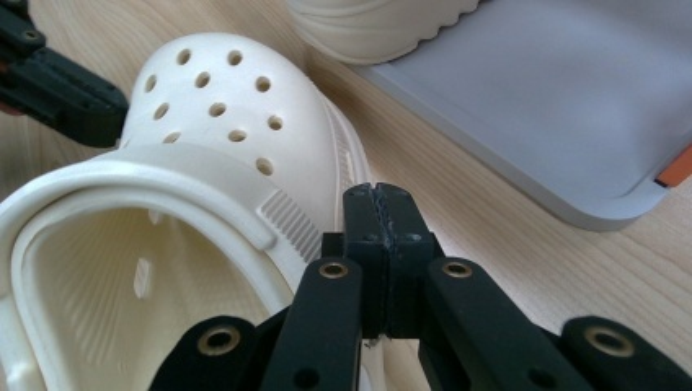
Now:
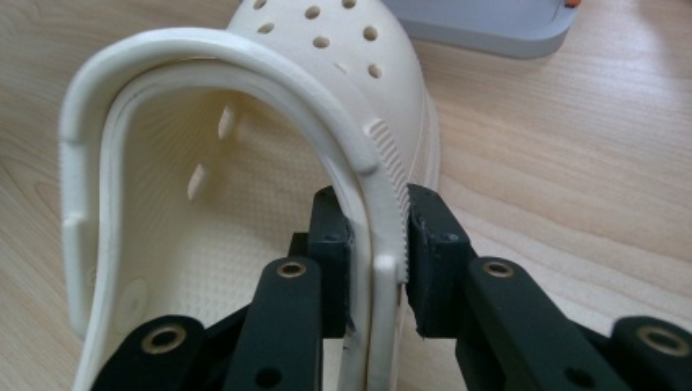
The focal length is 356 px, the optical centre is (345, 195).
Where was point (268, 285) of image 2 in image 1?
on the gripper
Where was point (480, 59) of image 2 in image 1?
[517, 202]
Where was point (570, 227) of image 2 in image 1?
out of view
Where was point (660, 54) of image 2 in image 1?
out of view
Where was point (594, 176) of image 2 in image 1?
out of view
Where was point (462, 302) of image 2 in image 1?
on the gripper
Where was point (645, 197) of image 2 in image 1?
out of view
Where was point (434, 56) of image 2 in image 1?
[466, 175]
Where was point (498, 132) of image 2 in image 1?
hidden
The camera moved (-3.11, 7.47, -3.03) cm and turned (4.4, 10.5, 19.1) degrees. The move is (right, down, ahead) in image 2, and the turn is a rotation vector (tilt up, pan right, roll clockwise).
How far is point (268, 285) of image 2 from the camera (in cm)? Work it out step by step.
In image 1: it moves with the camera, so can't triangulate
Depth: about 6.6 cm
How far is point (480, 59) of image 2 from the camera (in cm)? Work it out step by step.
In image 1: (517, 202)
Lens distortion: small
Corrected for the turn = (517, 202) rotated by (-4.4, -10.5, -19.1) degrees = (441, 185)
Shift in y = 185 - 59 = 126 px
Pixels from centre = 185 - 195 = -10 px
Depth = (focal length * move down - pixels from centre * move ahead) / shift = (356 * 7.47 - (-10) * (-3.03)) / 126 = (2659.32 - 30.3) / 126 = 2629.02 / 126 = 20.9 cm
